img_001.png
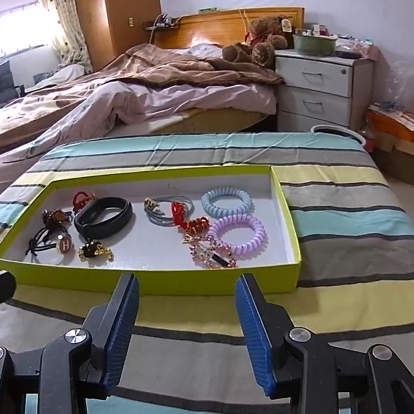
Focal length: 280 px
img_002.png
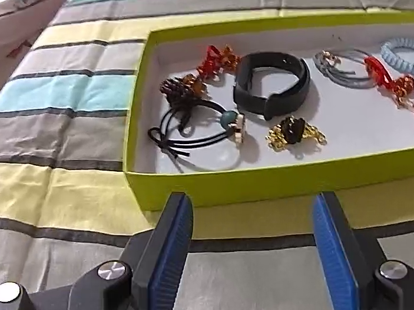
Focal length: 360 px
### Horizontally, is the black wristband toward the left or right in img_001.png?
Left

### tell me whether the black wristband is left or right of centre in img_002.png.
Right

